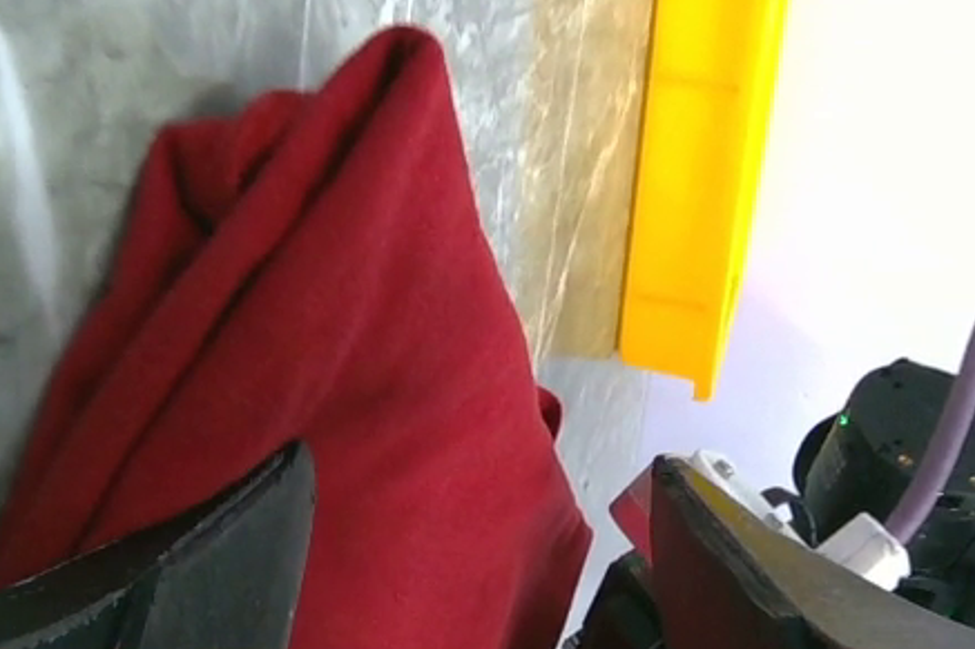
**Moving the red cloth at [304, 288] the greatest distance sideways to touch a side border, which border, right or left, would it touch? Return JSON.**
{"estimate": "right"}

**If a hook dragged the red cloth at [304, 288] horizontally until it lined up with the picture's centre, would it move left or right? Return JSON.**
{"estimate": "right"}

